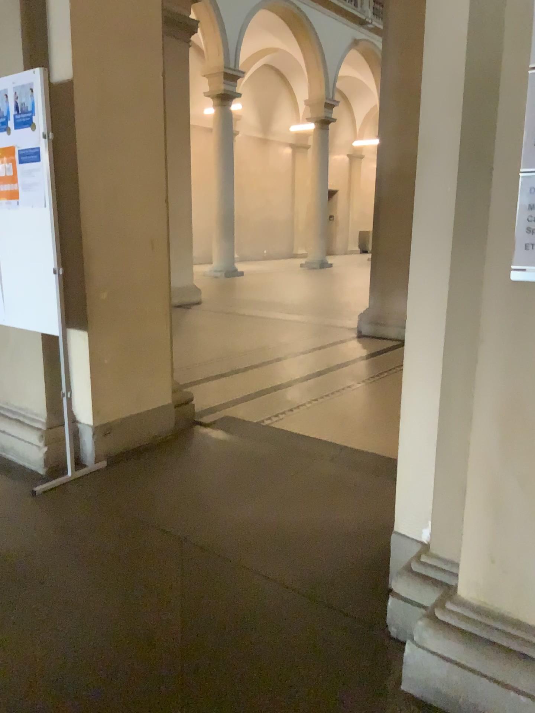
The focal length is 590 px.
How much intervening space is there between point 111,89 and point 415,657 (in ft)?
9.15

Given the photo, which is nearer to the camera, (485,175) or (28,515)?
(485,175)

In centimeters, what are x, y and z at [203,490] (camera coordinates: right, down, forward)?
(-31, 69, 292)

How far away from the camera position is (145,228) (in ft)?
10.7

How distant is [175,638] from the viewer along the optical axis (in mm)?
1870

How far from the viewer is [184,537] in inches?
96.7

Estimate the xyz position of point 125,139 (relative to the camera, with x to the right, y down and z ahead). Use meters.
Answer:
(-0.73, -1.08, 3.07)

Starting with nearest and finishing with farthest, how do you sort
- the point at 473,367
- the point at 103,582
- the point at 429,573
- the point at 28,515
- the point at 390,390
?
the point at 473,367, the point at 429,573, the point at 103,582, the point at 28,515, the point at 390,390

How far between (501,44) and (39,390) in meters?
2.71

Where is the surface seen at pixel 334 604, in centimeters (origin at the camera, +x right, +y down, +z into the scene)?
(23, 87, 203)

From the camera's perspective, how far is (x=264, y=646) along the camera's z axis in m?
1.83

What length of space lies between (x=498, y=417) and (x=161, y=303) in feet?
7.54

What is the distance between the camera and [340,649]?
5.97ft

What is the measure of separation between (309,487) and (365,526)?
1.48 feet

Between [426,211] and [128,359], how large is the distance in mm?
1939

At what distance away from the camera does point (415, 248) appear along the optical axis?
199 centimetres

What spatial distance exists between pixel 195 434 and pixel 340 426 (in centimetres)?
92

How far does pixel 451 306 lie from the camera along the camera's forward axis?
1771 millimetres

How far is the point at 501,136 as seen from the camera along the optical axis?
4.48 feet

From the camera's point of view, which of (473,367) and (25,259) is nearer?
(473,367)

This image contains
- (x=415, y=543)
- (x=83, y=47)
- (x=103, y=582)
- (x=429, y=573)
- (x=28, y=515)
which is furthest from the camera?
(x=83, y=47)

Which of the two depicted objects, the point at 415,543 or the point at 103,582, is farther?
the point at 103,582

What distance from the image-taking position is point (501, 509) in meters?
1.50
